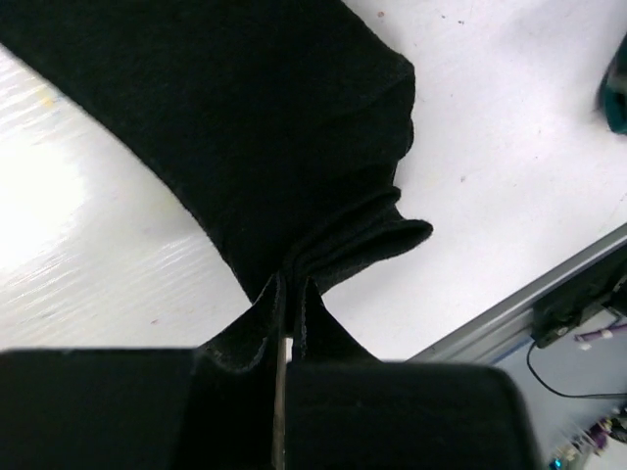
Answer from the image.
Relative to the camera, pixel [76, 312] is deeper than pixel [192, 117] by 3 cm.
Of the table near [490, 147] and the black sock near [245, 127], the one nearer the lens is the black sock.
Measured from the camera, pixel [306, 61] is 14 cm away.
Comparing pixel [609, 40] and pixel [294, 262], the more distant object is pixel [609, 40].
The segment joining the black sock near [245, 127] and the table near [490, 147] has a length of 14 cm.
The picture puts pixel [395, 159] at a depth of 17 cm.
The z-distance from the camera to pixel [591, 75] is 21 cm.
